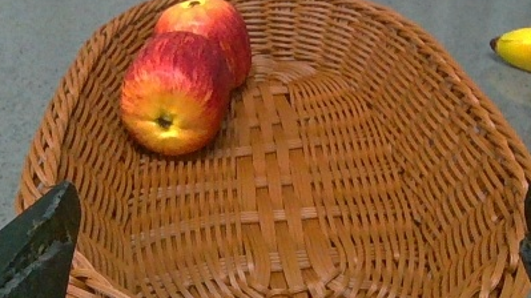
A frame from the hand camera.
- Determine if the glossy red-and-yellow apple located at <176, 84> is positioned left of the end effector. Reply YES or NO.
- YES
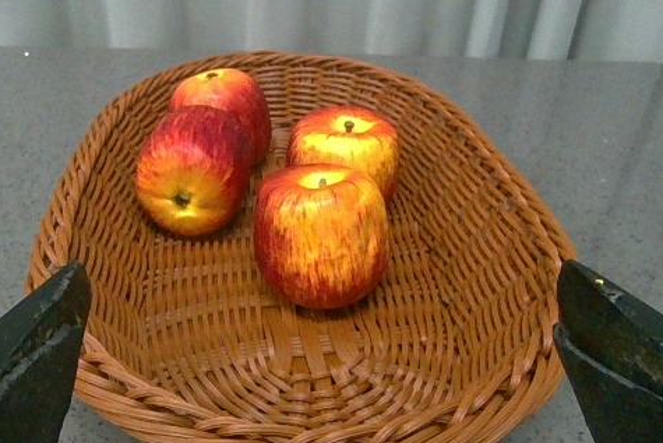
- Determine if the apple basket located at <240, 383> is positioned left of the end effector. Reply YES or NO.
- YES
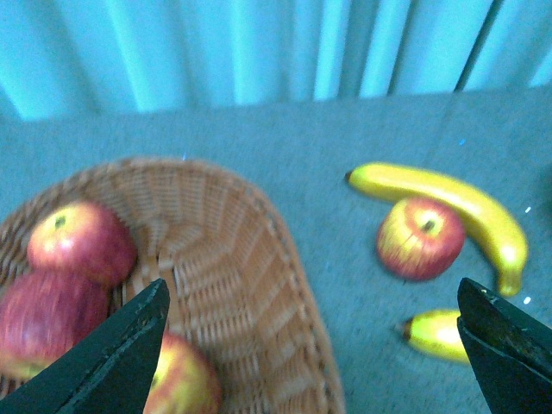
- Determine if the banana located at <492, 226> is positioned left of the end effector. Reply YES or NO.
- NO
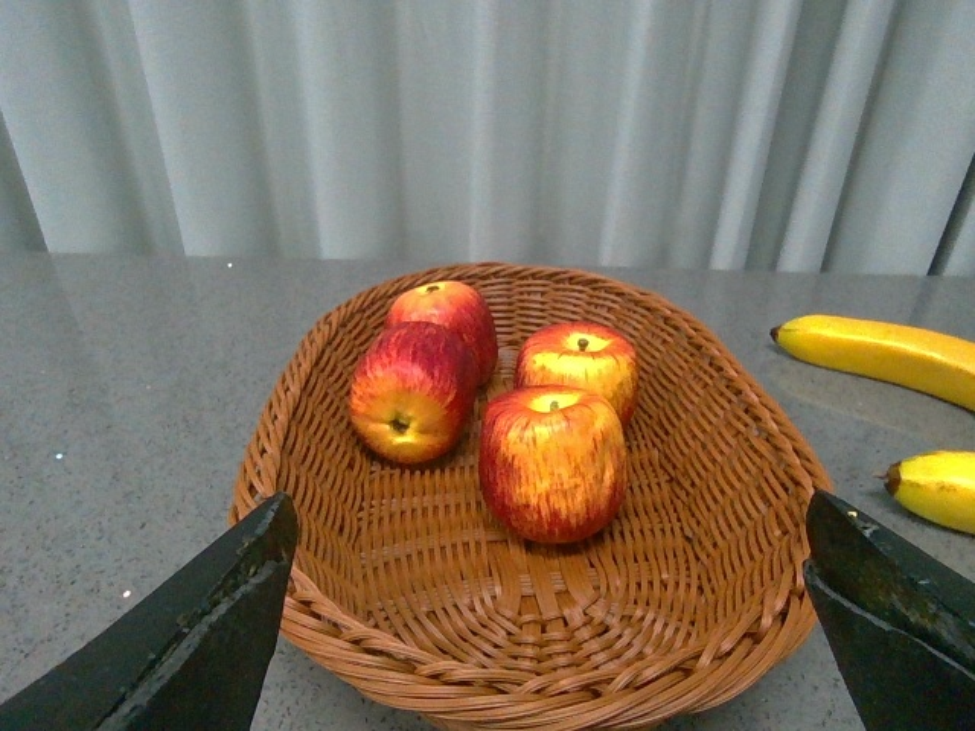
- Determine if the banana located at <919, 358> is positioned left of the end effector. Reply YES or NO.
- NO
